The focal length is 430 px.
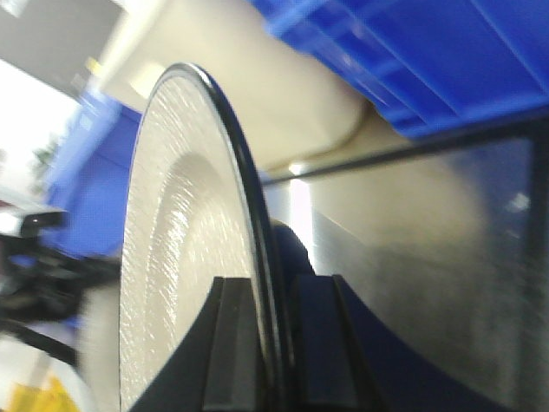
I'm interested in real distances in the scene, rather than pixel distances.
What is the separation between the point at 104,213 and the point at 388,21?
71.7cm

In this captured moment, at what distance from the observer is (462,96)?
0.317 meters

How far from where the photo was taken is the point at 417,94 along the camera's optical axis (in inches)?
12.70

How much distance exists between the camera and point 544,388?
0.754 feet

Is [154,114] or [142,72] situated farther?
[142,72]

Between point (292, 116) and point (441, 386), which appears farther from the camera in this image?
point (292, 116)

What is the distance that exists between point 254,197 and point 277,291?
2.5 cm

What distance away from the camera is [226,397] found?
7.2 centimetres

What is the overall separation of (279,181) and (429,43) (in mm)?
299

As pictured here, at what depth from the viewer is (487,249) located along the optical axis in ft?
0.947

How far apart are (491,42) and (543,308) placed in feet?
0.523

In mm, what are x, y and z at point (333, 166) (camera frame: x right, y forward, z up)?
(65, 469, 43)

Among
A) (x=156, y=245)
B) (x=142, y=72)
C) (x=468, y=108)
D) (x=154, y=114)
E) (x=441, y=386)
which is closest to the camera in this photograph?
(x=441, y=386)

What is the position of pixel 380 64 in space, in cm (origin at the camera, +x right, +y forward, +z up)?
(7.2, 28.9, 9.6)

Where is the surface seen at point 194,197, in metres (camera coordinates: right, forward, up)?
(-0.037, 0.196, 0.004)

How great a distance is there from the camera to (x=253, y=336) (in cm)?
8.7

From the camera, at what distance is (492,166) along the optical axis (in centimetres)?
31.4

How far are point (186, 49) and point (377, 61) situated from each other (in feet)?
0.606

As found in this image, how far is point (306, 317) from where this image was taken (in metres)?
0.094

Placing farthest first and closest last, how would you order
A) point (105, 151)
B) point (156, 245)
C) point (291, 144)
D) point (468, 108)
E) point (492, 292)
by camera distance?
point (105, 151)
point (291, 144)
point (468, 108)
point (492, 292)
point (156, 245)

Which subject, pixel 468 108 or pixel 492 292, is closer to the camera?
pixel 492 292

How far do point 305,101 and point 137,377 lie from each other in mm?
290

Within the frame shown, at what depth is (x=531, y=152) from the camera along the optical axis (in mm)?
296
